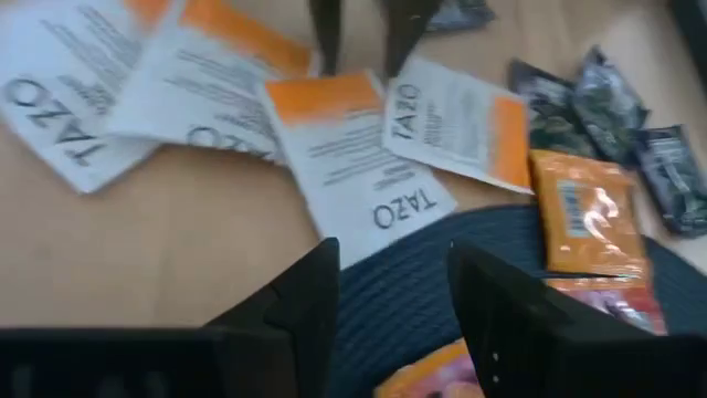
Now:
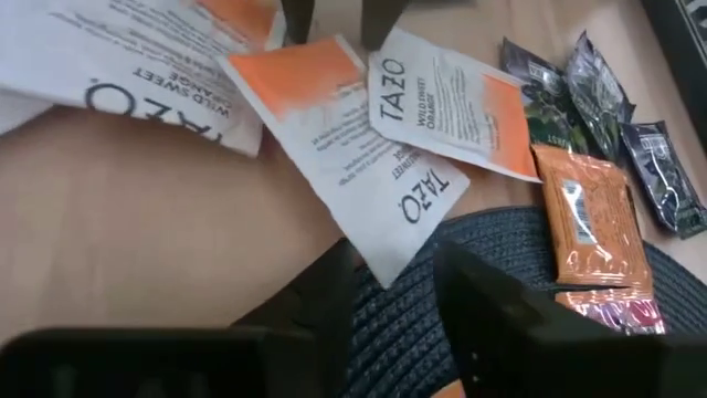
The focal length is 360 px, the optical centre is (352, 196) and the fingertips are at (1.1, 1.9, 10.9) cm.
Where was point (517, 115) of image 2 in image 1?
[519, 132]
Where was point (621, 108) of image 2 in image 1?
[631, 115]
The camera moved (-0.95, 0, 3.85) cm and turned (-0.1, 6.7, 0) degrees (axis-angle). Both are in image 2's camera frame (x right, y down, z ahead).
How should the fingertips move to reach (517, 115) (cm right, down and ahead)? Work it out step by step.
Match in image 1: (519, 132)
Lens distortion: small
With the camera's turn undone = (519, 132) rotated by (0.1, -6.7, 0) degrees = (470, 134)
Parallax in x = 470 - 517 = -47 px
Pixels from centre = 470 - 352 = 118 px
Depth = (focal length * move right - pixels from centre * move ahead) / parallax = (360 * (-0.95) - 118 * 3.85) / (-47) = (-342 - 454.3) / (-47) = -796.3 / (-47) = 16.9 cm
Right of the camera = (x - centre x) * depth / focal length = (517 - 352) * 16.9 / 360 = 7.7 cm
Down from the camera = (y - centre y) * depth / focal length = (115 - 196) * 16.9 / 360 = -3.8 cm
From the fingertips = (right, down, depth) - fingertips = (7.7, -3.8, 16.9) - (1.1, 1.9, 10.9) = (6.6, -5.7, 6.0) cm
Would closing now pinch that exact spot? no
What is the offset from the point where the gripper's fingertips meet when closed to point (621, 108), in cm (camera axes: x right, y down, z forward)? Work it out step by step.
Match in image 1: (631, 115)
Lens distortion: small
With the camera's turn undone = (631, 115) rotated by (0.1, -6.7, 0) degrees = (569, 121)
Parallax in x = 569 - 621 = -52 px
Pixels from centre = 569 - 352 = 217 px
Depth = (focal length * move right - pixels from centre * move ahead) / parallax = (360 * (-0.95) - 217 * 3.85) / (-52) = (-342 - 835.45) / (-52) = -1177.45 / (-52) = 22.6 cm
Right of the camera ~ 17.1 cm
Down from the camera ~ -5.6 cm
From the fingertips = (right, down, depth) - fingertips = (17.1, -5.6, 22.6) - (1.1, 1.9, 10.9) = (16.0, -7.5, 11.7) cm
Would closing now pinch that exact spot? no
